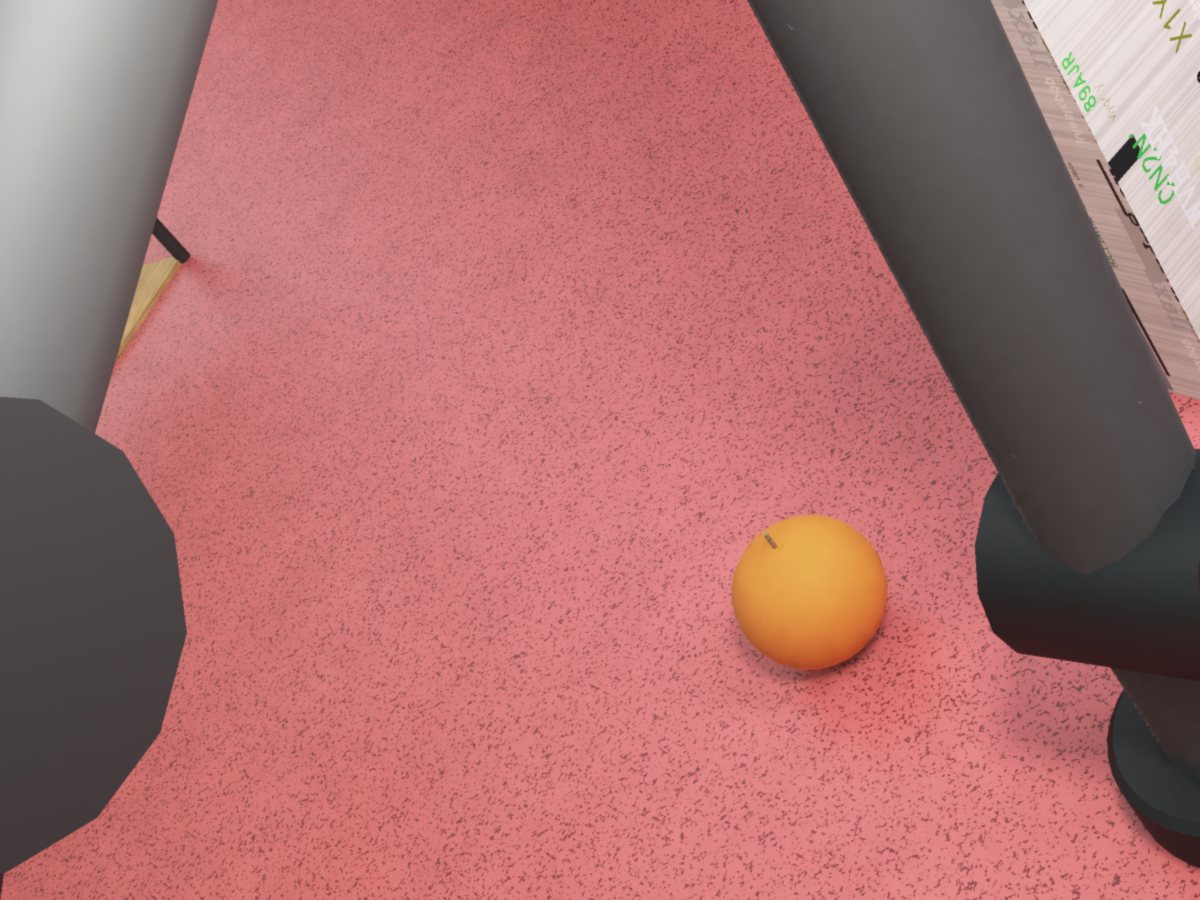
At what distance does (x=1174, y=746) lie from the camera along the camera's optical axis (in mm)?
761

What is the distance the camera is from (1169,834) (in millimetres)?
770

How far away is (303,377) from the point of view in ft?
4.918

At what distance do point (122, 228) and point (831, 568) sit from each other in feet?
1.972

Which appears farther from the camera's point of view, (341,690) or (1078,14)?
(341,690)

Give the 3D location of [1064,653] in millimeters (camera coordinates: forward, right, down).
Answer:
(729, 174, 76)

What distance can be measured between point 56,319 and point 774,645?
62.2 centimetres

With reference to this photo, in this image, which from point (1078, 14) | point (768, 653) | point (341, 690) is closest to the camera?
point (1078, 14)

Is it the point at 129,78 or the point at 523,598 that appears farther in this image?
the point at 523,598

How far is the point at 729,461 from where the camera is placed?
1.134 metres

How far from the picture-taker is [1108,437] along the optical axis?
65.5 cm

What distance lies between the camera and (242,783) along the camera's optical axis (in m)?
1.180

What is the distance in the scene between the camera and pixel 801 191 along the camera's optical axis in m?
1.291

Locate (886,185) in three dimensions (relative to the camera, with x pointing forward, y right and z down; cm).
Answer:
(60.4, 8.9, -8.2)

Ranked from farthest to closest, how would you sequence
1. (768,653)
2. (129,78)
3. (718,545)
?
(718,545)
(768,653)
(129,78)

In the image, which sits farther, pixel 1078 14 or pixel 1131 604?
pixel 1078 14

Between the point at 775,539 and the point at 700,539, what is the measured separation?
6.00 inches

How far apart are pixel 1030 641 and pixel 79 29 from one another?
0.474 meters

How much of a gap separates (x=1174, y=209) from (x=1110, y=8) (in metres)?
0.104

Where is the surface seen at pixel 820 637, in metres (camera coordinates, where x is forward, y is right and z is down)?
(0.932, 0.106, 0.090)

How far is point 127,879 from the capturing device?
1178mm

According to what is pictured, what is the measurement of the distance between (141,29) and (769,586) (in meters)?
0.606

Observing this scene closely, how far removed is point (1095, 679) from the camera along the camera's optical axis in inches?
34.53
